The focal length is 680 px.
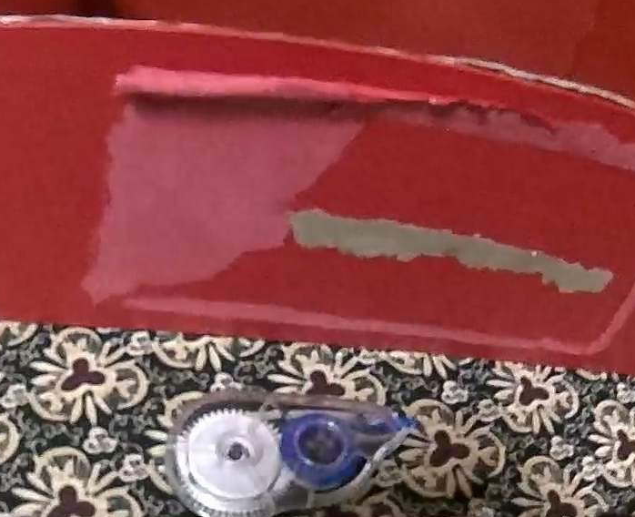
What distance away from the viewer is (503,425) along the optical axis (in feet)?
0.82

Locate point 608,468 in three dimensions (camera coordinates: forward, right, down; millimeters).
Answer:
(250, 122, 79)

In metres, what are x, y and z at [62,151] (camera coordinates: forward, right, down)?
(0.184, -0.072, -0.033)

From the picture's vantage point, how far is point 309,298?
0.24 m

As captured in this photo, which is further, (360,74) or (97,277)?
(97,277)

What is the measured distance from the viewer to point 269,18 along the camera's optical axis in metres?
0.36

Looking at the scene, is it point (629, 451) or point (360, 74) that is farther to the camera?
point (629, 451)

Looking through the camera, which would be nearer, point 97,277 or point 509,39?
point 97,277

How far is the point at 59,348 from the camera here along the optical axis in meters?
0.24

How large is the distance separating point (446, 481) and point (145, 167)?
14.9 cm

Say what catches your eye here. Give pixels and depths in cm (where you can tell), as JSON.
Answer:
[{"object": "clear correction-tape dispenser", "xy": [274, 456]}, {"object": "red cardboard box", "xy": [326, 218], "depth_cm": 21.0}]

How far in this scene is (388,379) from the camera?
25.7 centimetres

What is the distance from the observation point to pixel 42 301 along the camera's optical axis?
0.23 meters

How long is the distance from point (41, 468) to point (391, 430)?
4.79 inches

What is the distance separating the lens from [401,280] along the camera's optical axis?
0.23 metres

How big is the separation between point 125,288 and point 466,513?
14.5 cm

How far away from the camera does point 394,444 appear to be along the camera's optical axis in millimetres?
229

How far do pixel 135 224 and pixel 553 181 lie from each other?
0.13 m
